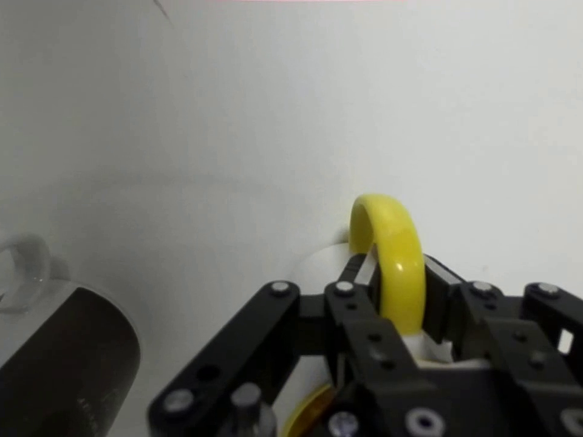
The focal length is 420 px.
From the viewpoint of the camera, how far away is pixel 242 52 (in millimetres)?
193

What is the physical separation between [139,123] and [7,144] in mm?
64

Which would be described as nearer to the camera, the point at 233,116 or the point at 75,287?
the point at 233,116

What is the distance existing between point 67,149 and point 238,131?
84mm

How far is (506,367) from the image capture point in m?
0.08

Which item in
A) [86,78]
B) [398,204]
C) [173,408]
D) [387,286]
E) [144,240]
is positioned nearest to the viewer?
[173,408]

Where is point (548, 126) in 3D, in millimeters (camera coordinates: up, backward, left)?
(46, -204, -129)

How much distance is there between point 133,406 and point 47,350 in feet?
0.30

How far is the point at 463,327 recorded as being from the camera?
0.12 metres

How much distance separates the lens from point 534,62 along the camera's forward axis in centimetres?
19.5

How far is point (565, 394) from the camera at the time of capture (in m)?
0.07

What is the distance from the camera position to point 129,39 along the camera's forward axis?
191mm

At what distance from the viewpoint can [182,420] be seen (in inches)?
3.15

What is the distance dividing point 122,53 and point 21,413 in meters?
0.15

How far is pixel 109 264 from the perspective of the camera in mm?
226

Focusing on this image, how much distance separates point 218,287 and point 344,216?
79 mm

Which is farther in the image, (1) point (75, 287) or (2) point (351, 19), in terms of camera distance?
(1) point (75, 287)

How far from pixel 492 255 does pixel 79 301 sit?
0.22m

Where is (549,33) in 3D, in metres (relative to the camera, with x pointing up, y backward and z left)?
(0.087, -0.191, -0.121)

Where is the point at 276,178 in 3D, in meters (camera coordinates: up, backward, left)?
(0.021, -0.212, 0.008)

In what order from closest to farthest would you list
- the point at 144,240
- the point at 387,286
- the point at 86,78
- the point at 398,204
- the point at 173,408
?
the point at 173,408 < the point at 387,286 < the point at 398,204 < the point at 86,78 < the point at 144,240

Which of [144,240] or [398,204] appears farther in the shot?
[144,240]

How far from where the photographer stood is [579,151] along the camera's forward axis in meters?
0.21
